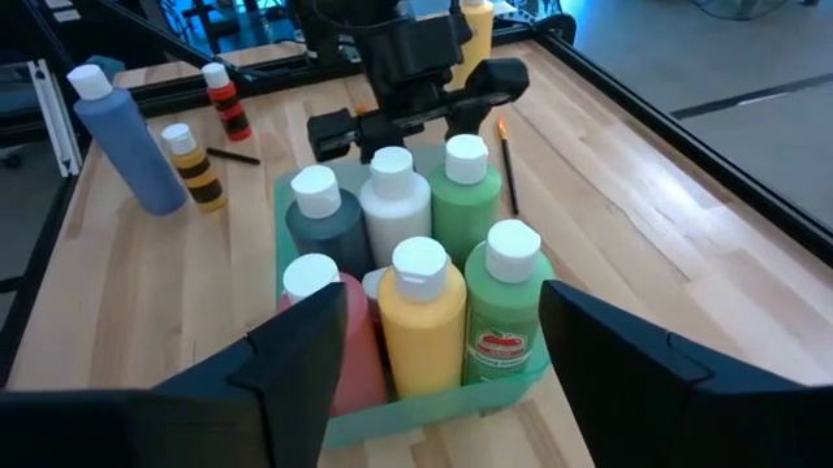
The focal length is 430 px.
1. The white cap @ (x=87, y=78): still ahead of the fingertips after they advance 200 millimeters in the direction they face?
yes
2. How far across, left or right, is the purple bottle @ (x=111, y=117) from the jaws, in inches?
Something like 11.7 inches to the left.
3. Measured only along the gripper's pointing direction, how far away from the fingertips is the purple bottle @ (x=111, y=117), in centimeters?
Around 31.2 centimeters forward.
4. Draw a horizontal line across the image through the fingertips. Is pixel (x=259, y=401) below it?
Yes.
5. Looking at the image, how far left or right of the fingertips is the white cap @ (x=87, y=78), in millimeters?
I'd say 308 millimeters to the left.
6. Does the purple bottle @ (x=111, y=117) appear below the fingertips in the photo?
No.
